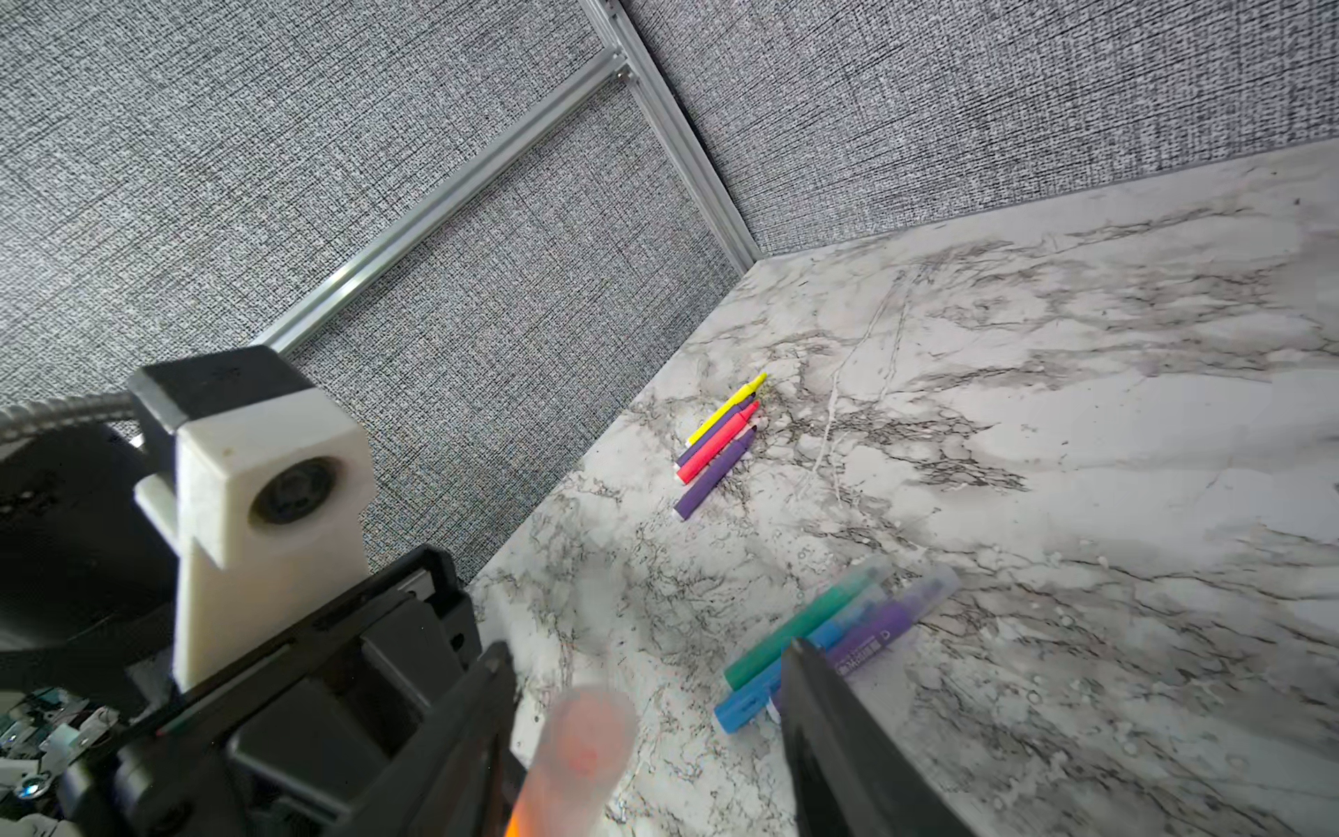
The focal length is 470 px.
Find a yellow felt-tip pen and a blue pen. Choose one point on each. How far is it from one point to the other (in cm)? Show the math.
Yellow felt-tip pen: pixel (746, 390), depth ≈ 54.1 cm
Blue pen: pixel (736, 710), depth ≈ 28.9 cm
Difference in the image plane ≈ 20.1 cm
Depth difference = 54.1 − 28.9 = 25.2 cm
Straight-line distance = √(difference in the image plane² + depth difference²) = √(20.1² + 25.2²) = 32.2 cm
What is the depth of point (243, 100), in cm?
56.4
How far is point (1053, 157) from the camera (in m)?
0.470
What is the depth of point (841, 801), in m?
0.062
